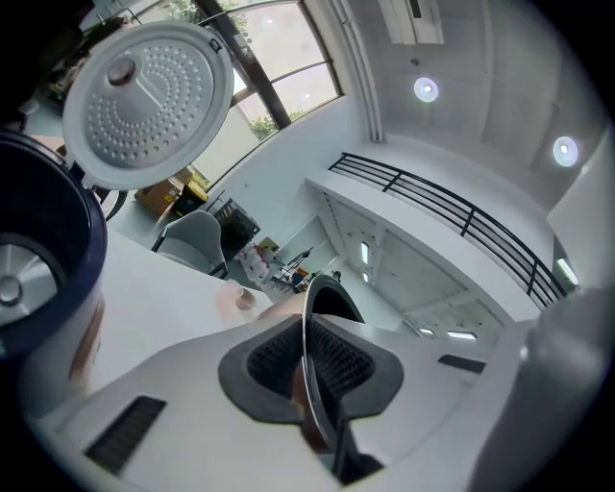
Depth of the point at (360,137) from the viewer? A rough figure will do. Answer in a sentence.

In camera coordinates, the point at (360,137) has a depth of 14 feet.

please estimate depth for the point at (242,231)
A rough figure will do. Answer in a sentence.

The depth of the point at (242,231) is 9 feet.

How much more depth does the point at (250,174) have than the point at (179,240)? A rough figure will do. Answer in a sentence.

The camera's distance to the point at (250,174) is greater than its distance to the point at (179,240) by 7 feet.

Estimate the distance from the camera to the point at (326,206). A rough figure will do. Answer in a sentence.

The point at (326,206) is at a depth of 17 feet.

What is the depth value of the point at (307,188)? A rough figure will do. Answer in a sentence.

The z-distance from the camera to the point at (307,188) is 14 feet.

How far does the camera sit from the point at (431,307)? A rough figure will do. Answer in a sentence.

From where the picture was taken, the point at (431,307) is about 11 feet away.

